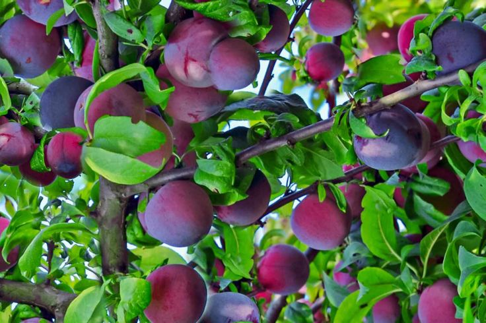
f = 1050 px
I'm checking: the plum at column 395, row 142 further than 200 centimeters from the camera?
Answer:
nope
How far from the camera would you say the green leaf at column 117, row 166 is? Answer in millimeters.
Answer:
682
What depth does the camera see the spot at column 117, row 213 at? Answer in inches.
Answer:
31.4
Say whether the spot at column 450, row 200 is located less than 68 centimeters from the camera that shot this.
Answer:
nope
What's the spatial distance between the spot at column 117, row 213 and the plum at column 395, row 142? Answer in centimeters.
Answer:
21.8
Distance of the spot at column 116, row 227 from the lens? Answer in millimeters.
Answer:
802
